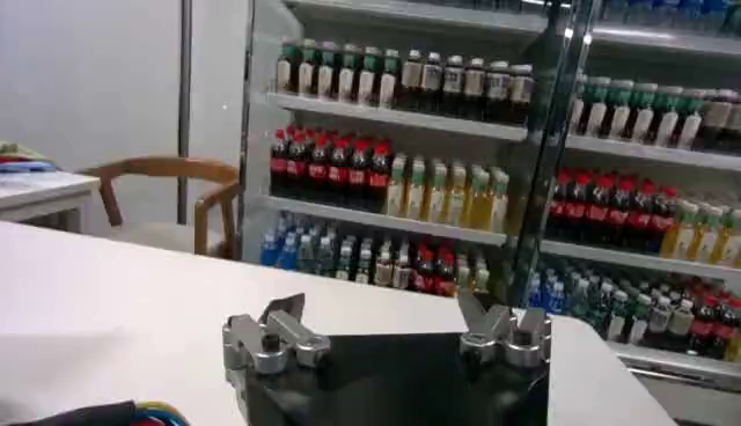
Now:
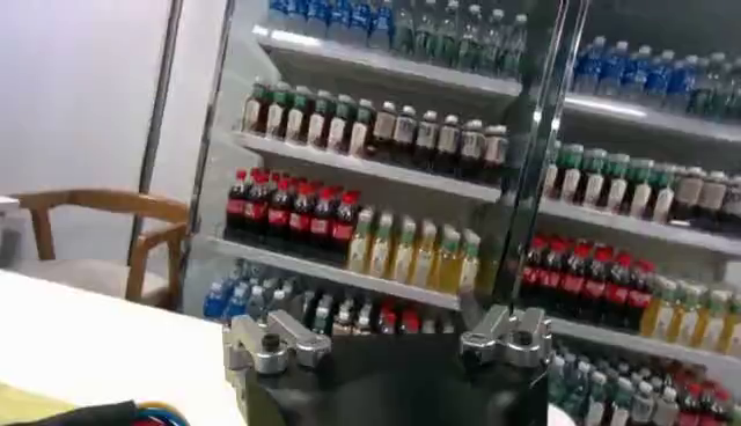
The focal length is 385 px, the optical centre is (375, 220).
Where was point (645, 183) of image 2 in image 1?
[672, 111]
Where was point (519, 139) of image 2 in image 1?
[545, 76]
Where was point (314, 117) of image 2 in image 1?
[343, 72]
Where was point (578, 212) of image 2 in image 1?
[603, 145]
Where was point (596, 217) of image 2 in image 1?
[622, 148]
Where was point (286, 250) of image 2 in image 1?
[328, 201]
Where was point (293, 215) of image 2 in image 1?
[332, 169]
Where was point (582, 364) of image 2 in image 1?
[606, 284]
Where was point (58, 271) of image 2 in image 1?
[131, 233]
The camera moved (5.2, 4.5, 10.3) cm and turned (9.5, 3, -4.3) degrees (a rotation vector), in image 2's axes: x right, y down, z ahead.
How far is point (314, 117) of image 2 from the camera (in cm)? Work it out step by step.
In image 1: (343, 72)
Lens distortion: small
Without the rotation = (343, 72) rotated by (-9.5, -3, 4.3) degrees = (333, 138)
Disparity in y = 138 − 117 = 21 px
Pixels from centre = 138 − 220 = -82 px
Depth = (focal length × move down − pixels from centre × move ahead) ÷ disparity = (385 × 4.5 − (-82) × 10.3) ÷ 21 = (1732.5 − (-844.6)) ÷ 21 = 2577.1 ÷ 21 = 122.7 cm
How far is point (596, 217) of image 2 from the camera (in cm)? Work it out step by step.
In image 1: (622, 148)
Lens distortion: small
Without the rotation = (622, 148) rotated by (-9.5, -3, 4.3) degrees = (594, 231)
Disparity in y = 231 − 217 = 14 px
Pixels from centre = 231 − 220 = 11 px
Depth = (focal length × move down − pixels from centre × move ahead) ÷ disparity = (385 × 4.5 − 11 × 10.3) ÷ 14 = (1732.5 − 113.3) ÷ 14 = 1619.2 ÷ 14 = 115.7 cm
